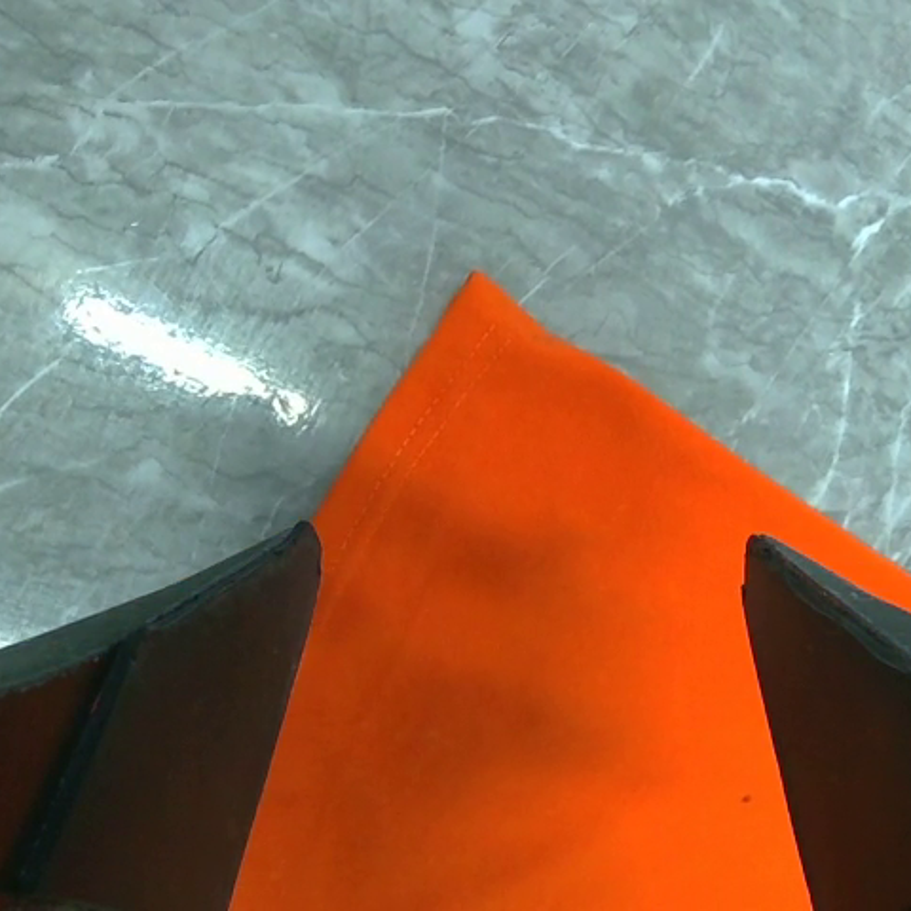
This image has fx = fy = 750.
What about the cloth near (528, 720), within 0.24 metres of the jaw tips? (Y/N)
Y.
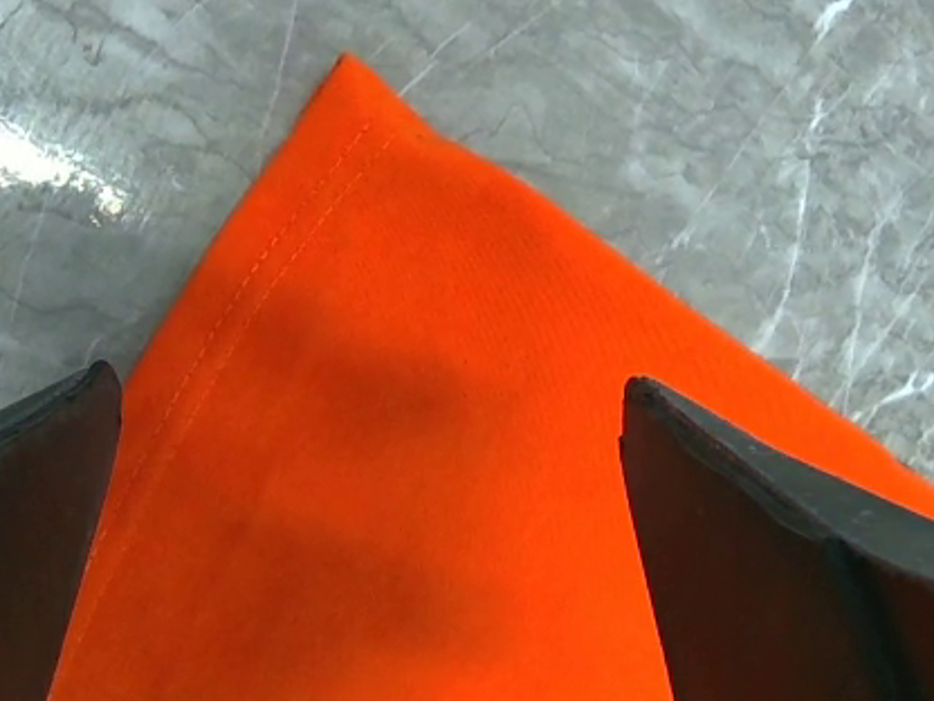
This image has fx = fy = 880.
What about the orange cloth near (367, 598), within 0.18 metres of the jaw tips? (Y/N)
Y.
